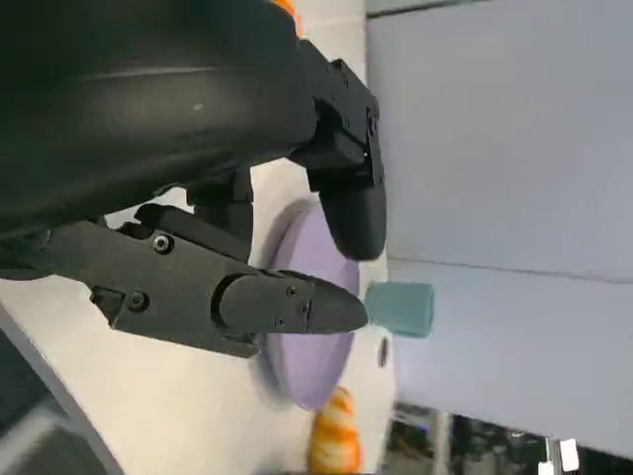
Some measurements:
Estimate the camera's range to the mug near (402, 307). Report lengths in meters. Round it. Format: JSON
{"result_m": 0.61}

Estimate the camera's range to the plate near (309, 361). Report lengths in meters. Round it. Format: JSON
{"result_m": 0.41}

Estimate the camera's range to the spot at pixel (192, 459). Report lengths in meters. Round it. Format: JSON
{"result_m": 0.25}

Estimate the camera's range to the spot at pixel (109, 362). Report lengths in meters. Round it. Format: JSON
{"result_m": 0.19}

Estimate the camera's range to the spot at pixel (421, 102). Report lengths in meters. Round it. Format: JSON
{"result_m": 0.57}

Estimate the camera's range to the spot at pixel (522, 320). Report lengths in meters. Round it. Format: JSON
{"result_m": 0.69}

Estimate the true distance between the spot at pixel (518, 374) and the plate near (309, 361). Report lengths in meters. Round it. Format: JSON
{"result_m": 0.54}

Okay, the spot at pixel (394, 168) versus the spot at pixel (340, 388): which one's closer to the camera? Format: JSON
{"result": "spot at pixel (340, 388)"}

